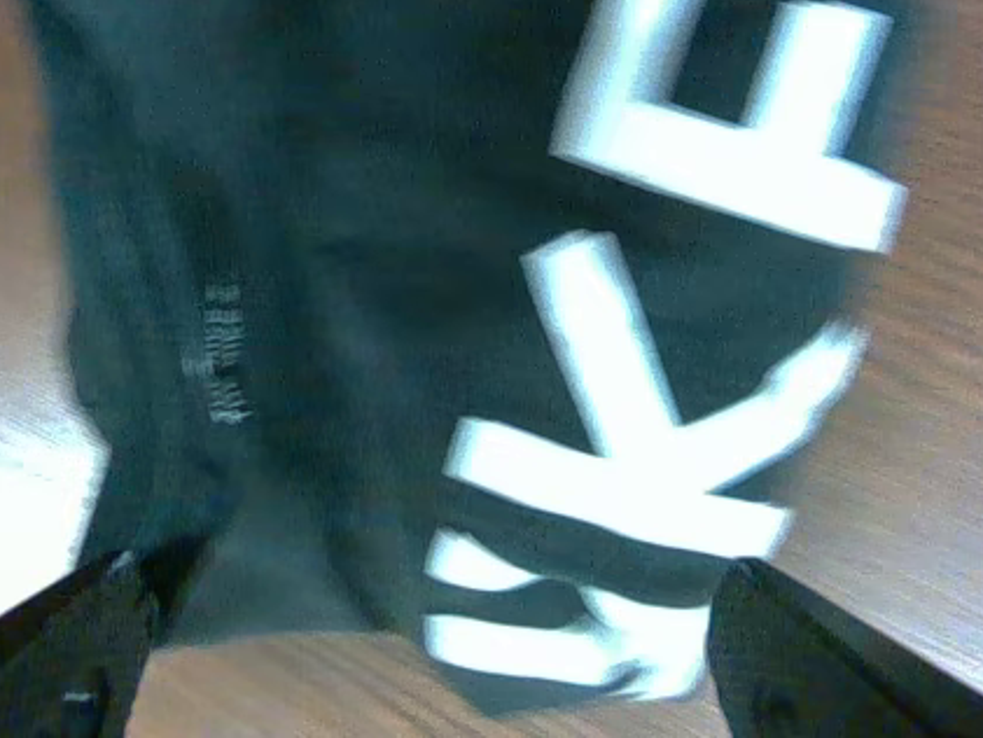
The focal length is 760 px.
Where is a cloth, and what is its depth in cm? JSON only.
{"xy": [468, 344], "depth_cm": 16.5}
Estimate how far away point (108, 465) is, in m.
0.220
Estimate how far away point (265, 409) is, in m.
0.193
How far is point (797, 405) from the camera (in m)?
0.164
